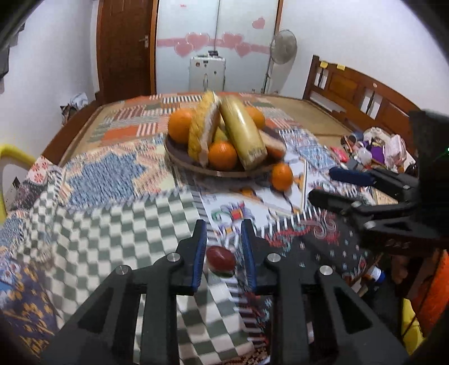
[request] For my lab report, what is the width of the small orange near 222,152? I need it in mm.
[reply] Looks like 35 millimetres.
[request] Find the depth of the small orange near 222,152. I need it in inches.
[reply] That's 8 inches.
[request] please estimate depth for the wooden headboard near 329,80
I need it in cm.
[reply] Somewhere near 115 centimetres.
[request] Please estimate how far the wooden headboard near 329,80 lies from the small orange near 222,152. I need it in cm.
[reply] roughly 160 centimetres
